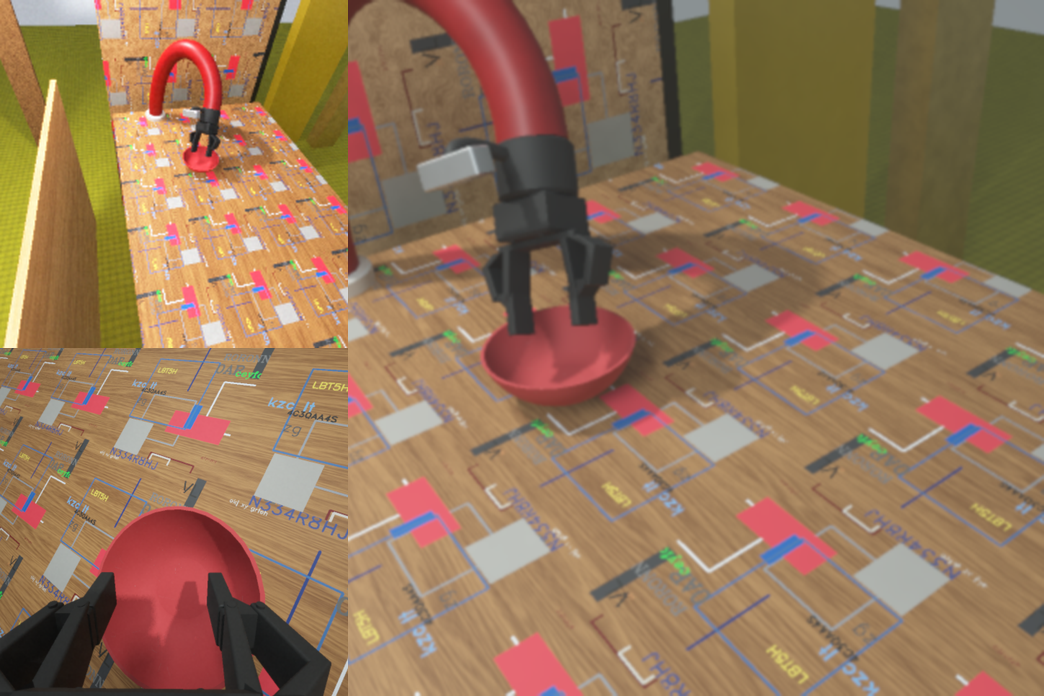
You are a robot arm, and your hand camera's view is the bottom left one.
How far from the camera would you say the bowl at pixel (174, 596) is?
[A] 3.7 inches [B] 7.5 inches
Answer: B
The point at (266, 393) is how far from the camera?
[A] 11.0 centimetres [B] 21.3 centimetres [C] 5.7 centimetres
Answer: B
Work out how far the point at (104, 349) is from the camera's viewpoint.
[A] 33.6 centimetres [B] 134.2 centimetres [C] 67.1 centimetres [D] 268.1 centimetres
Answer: A
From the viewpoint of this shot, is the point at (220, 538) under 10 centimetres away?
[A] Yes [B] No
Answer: B
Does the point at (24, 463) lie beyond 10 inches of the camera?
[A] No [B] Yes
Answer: B
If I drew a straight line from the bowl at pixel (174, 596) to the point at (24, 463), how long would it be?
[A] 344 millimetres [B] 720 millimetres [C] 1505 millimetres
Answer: A
